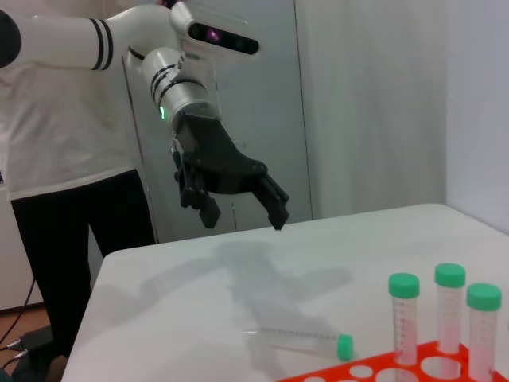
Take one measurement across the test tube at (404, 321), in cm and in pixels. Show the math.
True span ≈ 7.6 cm
Endpoints: (404, 273), (404, 364)
Span in the image = 364 − 273 = 91 px
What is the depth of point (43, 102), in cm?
107.7
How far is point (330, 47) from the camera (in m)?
1.489
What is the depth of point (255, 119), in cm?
197.0
